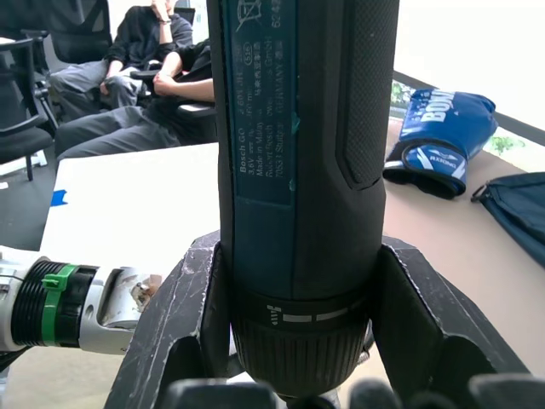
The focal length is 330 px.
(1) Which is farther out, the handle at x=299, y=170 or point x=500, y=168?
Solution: Point x=500, y=168.
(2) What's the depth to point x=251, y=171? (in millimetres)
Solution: 65 millimetres.
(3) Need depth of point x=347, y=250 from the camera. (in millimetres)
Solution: 70 millimetres.
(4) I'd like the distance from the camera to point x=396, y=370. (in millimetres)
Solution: 75 millimetres.
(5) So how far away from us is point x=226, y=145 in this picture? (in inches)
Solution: 2.6 inches.
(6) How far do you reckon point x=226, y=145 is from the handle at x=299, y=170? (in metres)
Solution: 0.015 metres.
